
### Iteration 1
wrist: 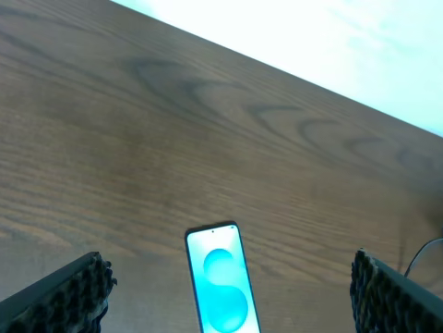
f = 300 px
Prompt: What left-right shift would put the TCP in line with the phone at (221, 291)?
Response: 16 mm left


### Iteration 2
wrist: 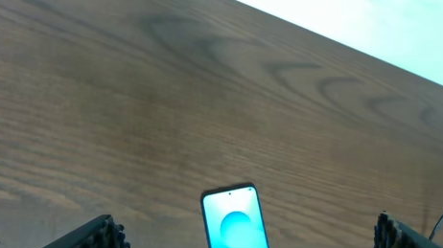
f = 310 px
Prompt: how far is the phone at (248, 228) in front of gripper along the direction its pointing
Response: about 225 mm


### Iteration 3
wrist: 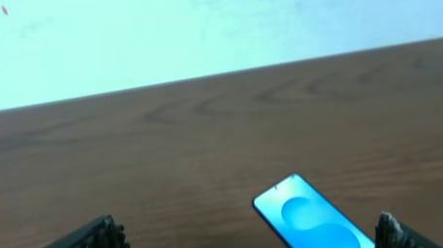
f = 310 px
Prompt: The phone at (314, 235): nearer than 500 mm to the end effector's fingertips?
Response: yep

